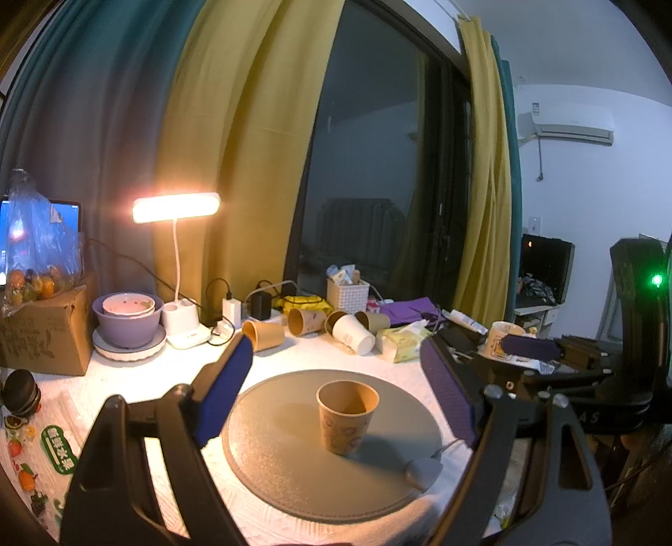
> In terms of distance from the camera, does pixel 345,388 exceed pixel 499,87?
No
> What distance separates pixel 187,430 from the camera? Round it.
6 cm
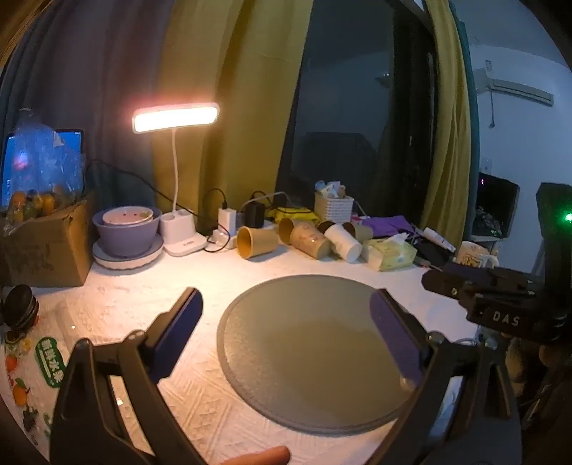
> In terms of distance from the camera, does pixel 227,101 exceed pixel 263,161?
No
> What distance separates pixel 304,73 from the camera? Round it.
74 cm
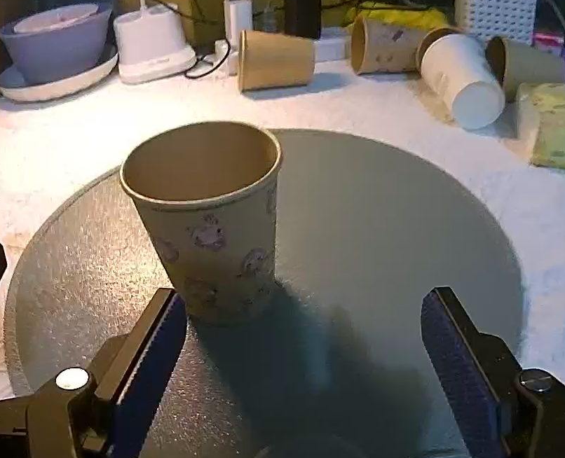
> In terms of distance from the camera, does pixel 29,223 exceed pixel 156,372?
Yes
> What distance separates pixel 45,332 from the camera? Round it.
21 cm
